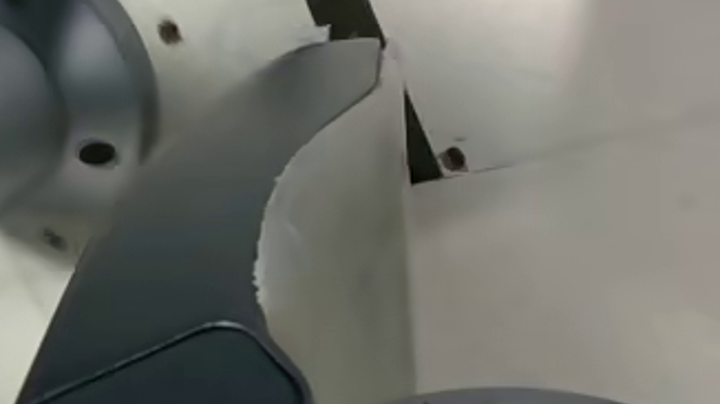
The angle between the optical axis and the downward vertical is 35°.
